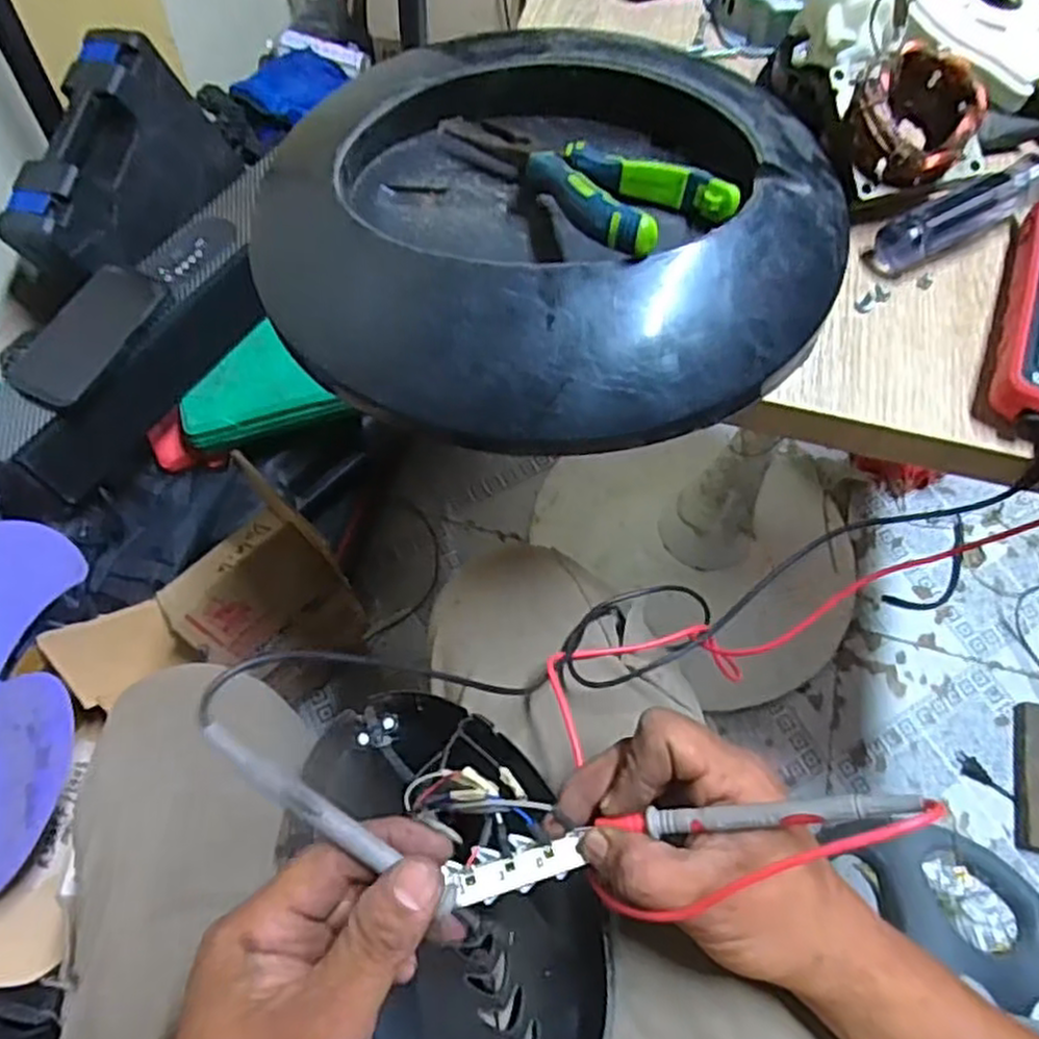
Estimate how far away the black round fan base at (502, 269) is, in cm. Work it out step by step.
Endpoints: (248, 242), (849, 242)
Actual size ≈ 30.4 cm
Size in pixels = 849 − 248 = 601 px
Focal length ≈ 760 px
Depth = focal length × actual size ÷ size in pixels = 760 × 30.4 ÷ 601 = 38.4 cm
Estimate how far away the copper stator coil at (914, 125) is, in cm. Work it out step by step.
Endpoints: (911, 41), (911, 190)
Actual size ≈ 7.8 cm
Size in pixels = 190 − 41 = 149 px
Depth = focal length × actual size ÷ size in pixels = 760 × 7.8 ÷ 149 = 39.8 cm
